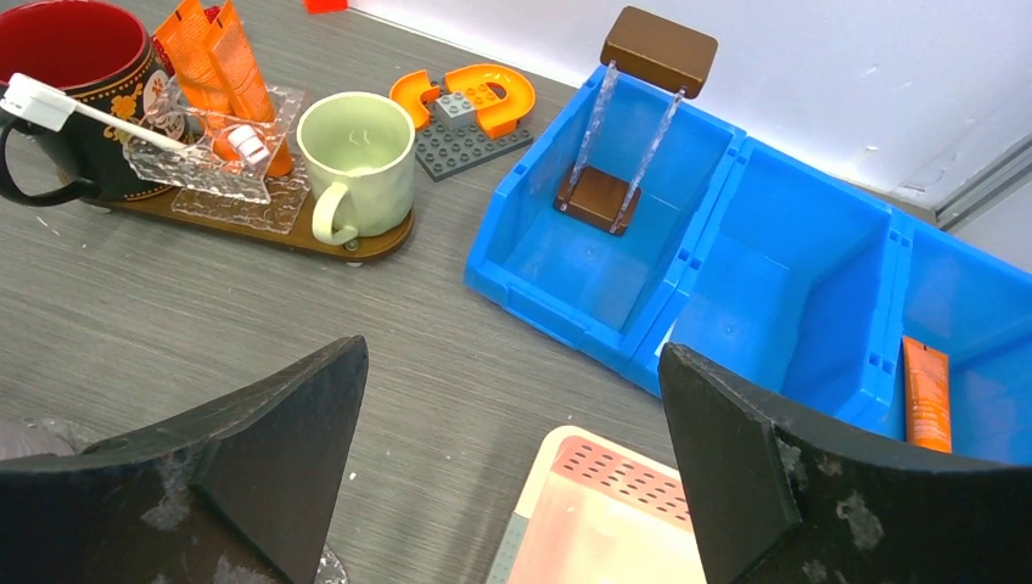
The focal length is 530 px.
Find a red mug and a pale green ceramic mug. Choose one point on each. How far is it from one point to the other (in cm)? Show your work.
Red mug: at (77, 43), depth ≈ 40.8 cm
Pale green ceramic mug: at (355, 128), depth ≈ 44.1 cm
Offset in the image plane ≈ 21.7 cm
Depth offset = 44.1 − 40.8 = 3.3 cm
Distance = √(offset in the image plane² + depth offset²) = √(21.7² + 3.3²) = 21.9 cm
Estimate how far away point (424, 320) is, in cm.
45.5
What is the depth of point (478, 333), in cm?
45.7
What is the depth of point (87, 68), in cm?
42.4
